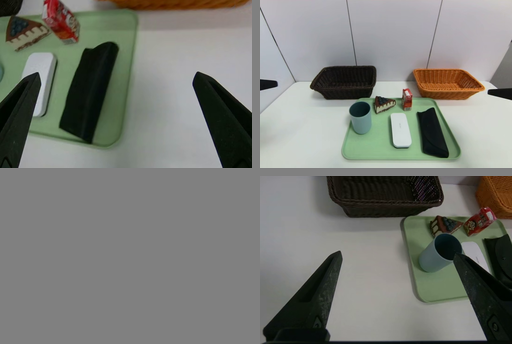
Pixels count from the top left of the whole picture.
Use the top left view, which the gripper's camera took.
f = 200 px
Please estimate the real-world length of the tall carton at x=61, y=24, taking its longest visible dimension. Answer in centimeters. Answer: About 9.8 centimeters.
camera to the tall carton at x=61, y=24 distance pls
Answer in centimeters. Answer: About 36.0 centimeters.
